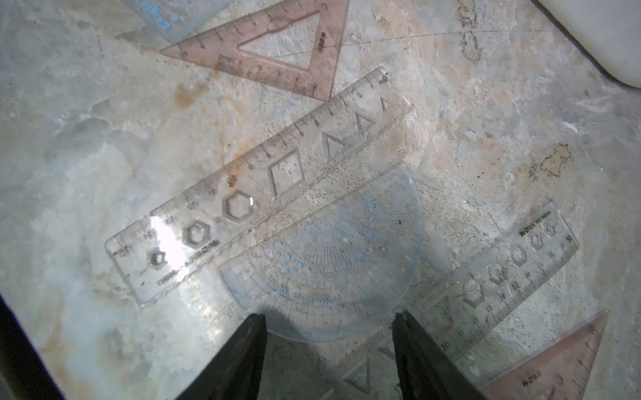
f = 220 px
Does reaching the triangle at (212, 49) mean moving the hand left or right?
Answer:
Left.
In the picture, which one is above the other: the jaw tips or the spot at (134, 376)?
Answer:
The jaw tips.
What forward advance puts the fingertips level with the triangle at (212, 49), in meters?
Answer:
0.075 m.
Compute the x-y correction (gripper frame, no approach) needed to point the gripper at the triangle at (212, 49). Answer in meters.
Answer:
Left: 0.061 m; up: 0.100 m.
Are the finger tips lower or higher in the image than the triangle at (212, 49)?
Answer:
Lower.
